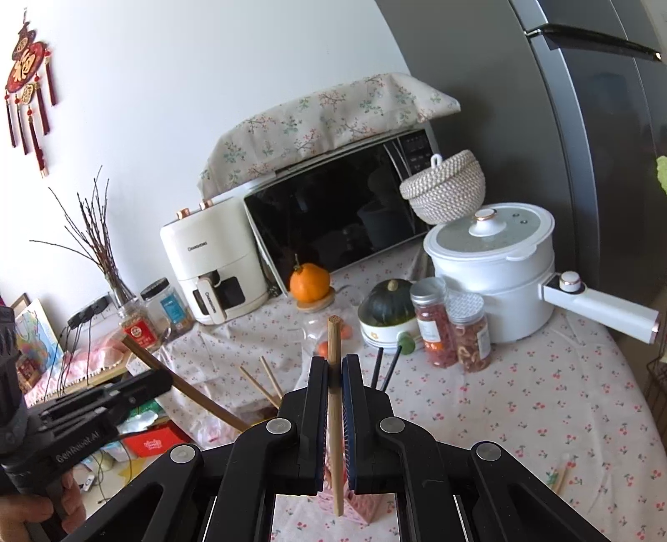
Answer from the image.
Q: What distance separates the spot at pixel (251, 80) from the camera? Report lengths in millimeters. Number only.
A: 810
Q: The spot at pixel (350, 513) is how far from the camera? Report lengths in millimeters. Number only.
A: 282
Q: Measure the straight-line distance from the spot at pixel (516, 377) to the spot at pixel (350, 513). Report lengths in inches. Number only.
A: 12.3
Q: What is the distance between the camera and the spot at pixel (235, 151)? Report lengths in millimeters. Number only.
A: 568
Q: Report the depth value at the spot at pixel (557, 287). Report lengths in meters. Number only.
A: 0.376
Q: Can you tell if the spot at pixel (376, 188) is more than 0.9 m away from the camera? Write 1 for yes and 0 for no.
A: 0
